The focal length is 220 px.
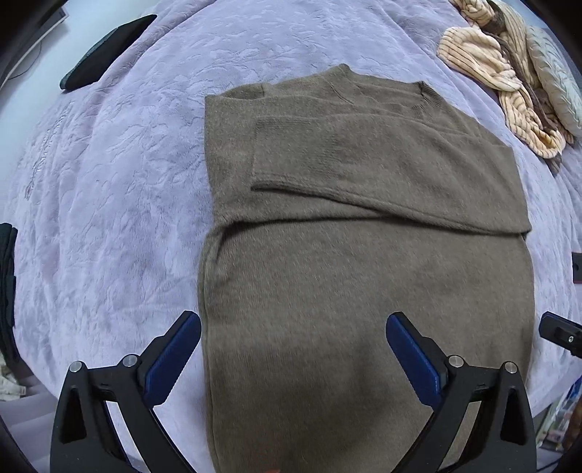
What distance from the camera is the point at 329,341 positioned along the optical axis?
163mm

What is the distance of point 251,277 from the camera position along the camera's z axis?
0.574ft

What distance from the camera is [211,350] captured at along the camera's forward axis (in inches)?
6.06

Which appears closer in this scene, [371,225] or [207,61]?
[371,225]

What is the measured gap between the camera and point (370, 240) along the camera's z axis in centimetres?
18.8

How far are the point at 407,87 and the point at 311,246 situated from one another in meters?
0.31

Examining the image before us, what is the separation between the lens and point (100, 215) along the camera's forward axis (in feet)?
0.64

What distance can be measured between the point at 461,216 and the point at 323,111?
19.1 cm

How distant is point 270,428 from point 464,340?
207 millimetres

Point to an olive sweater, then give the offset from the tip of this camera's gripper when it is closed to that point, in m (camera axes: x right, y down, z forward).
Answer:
[364,273], offset (0.061, -0.013, 0.051)

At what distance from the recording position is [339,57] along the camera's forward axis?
26.9 cm

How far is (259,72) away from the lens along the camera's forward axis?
0.839 ft

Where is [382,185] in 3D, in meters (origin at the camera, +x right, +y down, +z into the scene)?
(0.083, -0.056, 0.190)

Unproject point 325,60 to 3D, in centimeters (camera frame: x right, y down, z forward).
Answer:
(5.4, -29.7, 26.5)

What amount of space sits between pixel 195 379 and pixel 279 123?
250 millimetres

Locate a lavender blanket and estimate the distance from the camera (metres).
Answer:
[120,175], 0.214 metres

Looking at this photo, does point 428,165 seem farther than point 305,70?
No

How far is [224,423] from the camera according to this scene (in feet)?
0.44

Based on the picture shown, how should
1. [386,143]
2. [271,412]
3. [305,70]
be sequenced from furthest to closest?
[305,70]
[386,143]
[271,412]
